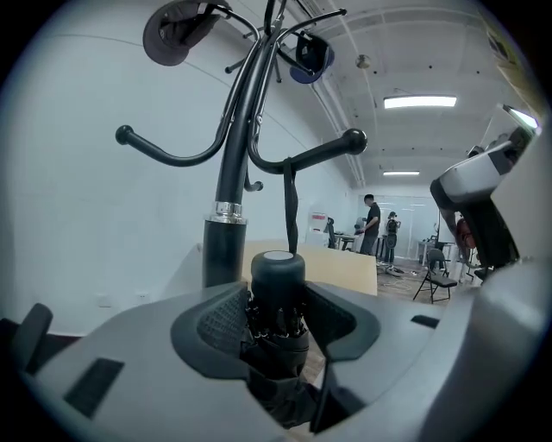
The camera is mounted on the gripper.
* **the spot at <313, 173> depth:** 258.8 cm
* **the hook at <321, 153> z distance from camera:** 10.2 cm
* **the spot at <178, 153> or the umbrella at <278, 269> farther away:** the spot at <178, 153>
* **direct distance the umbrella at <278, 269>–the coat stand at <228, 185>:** 10.9 cm
